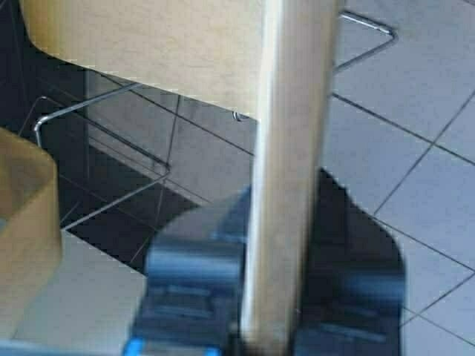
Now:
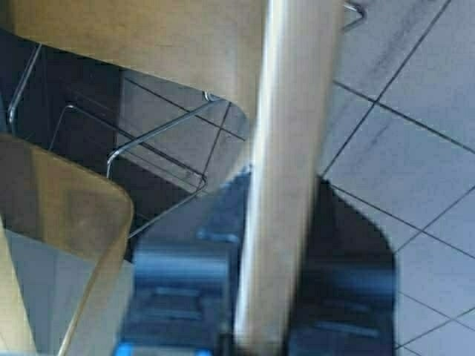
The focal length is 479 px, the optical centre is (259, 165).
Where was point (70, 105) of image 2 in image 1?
[44, 96]
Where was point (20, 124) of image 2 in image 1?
out of view
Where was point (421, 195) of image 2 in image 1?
[369, 181]
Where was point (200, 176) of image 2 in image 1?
[164, 164]
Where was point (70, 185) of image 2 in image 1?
[4, 151]
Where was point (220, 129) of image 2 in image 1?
[177, 116]
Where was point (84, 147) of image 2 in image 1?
[60, 138]
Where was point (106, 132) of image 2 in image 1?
[77, 121]
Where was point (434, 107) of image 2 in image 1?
[366, 86]
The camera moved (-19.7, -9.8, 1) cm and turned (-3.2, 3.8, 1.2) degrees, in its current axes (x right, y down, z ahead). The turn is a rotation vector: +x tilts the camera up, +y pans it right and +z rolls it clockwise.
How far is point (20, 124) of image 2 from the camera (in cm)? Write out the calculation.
In image 1: out of view, so can't triangulate
Depth by eye ~ 130.8 cm
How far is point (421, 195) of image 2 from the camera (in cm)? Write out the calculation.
In image 1: (369, 181)
Lens distortion: small
Without the rotation = (369, 181) rotated by (3.2, -3.8, -1.2) degrees = (336, 152)
Parallax in x = 336 - 421 = -85 px
Pixels from centre = 336 - 259 = 77 px
Depth = (focal length * move right - pixels from centre * move ahead) / parallax = (479 * (-19.7) - 77 * 1) / (-85) = (-9436.3 - 77) / (-85) = -9513.3 / (-85) = 111.9 cm
